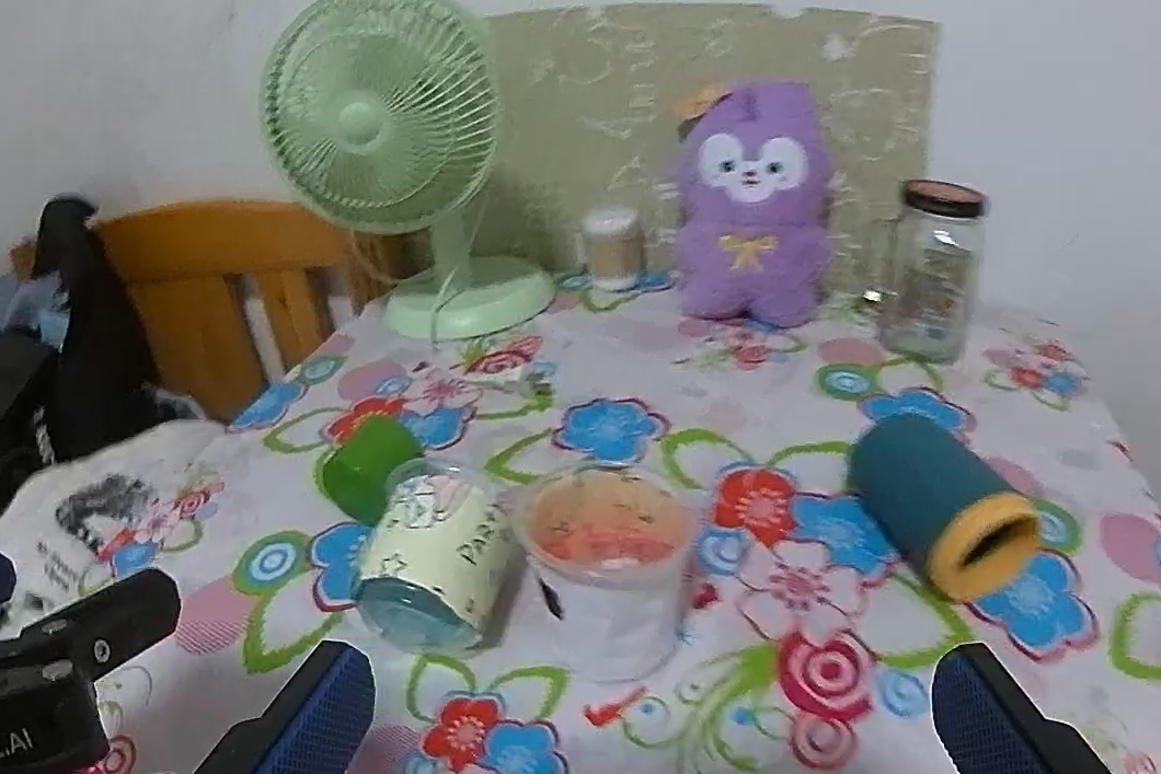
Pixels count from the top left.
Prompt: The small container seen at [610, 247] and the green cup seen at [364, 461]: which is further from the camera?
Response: The small container.

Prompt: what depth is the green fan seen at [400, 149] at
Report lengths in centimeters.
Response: Approximately 45.9 centimeters.

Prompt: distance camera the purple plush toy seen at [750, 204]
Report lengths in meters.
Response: Approximately 0.540 meters.

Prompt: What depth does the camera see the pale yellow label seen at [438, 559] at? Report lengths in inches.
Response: Approximately 11.1 inches.

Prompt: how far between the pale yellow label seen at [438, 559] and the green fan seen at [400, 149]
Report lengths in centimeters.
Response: Approximately 35.0 centimeters.

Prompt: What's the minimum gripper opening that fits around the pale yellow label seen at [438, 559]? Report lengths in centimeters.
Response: Approximately 6.3 centimeters.

